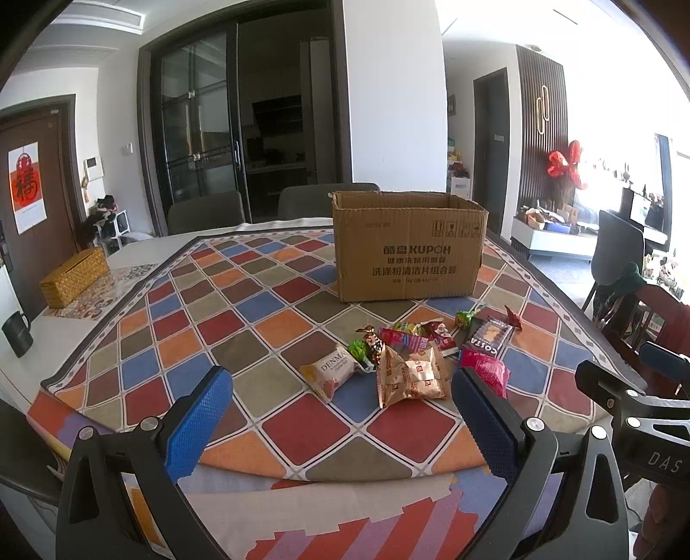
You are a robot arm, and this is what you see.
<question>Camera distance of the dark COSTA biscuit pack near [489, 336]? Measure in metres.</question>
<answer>0.302m</answer>
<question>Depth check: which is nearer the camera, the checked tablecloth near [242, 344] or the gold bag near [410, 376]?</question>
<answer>the gold bag</answer>
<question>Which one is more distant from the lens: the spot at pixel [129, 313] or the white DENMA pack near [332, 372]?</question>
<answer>the spot at pixel [129, 313]</answer>
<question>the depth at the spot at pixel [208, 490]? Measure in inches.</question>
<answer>6.5in</answer>
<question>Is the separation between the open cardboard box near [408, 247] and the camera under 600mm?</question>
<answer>yep</answer>
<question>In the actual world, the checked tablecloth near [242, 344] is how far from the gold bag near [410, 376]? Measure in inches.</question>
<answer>9.0in</answer>
